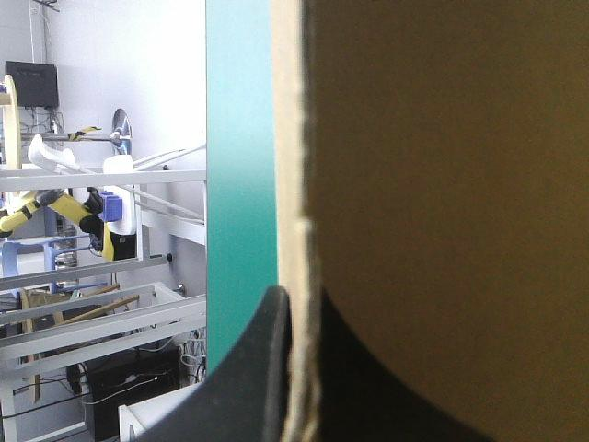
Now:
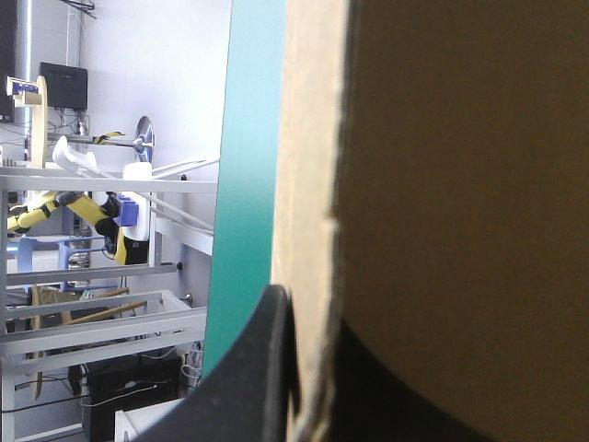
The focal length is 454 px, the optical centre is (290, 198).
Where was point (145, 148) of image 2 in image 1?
[123, 141]
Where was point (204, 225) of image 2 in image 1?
[191, 214]
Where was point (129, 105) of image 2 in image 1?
[102, 98]
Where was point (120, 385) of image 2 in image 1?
[120, 380]
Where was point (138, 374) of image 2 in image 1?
[137, 368]
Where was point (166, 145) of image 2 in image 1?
[144, 137]
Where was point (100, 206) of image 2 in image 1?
[83, 204]
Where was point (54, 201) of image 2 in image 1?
[35, 202]
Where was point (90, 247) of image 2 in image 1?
[76, 246]
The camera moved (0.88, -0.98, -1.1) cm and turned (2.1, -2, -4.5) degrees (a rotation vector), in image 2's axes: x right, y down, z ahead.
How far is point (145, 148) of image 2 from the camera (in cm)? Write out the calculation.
Same point in image 1: (123, 141)
Lens distortion: small
With the camera's turn undone = (123, 141) rotated by (-2.1, 2, 4.5) degrees = (146, 146)
Parallax in y = 146 - 148 = -2 px, too small to triangulate
Depth ≈ 322.7 cm
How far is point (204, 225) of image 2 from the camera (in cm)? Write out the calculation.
Same point in image 1: (191, 214)
Lens distortion: small
With the camera's turn undone = (191, 214) rotated by (-2.1, 2, 4.5) degrees = (206, 223)
Parallax in x = 206 - 204 = 2 px, too small to triangulate
Depth ≈ 217.8 cm
